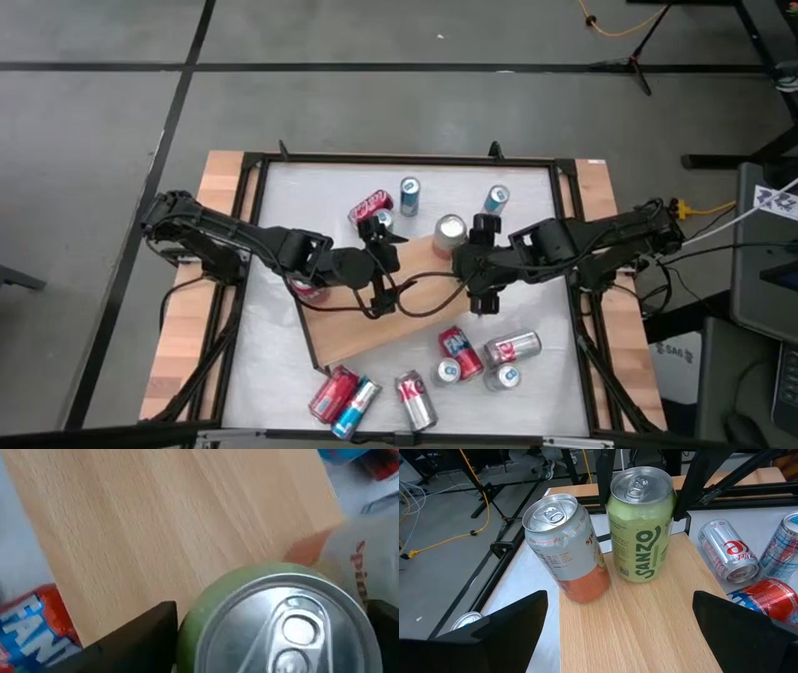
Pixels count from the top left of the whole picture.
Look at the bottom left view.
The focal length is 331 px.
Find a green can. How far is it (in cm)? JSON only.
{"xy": [274, 639], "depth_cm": 9.0}
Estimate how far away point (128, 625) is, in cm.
8.5
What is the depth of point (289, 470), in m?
0.237
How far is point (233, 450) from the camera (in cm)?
22.7
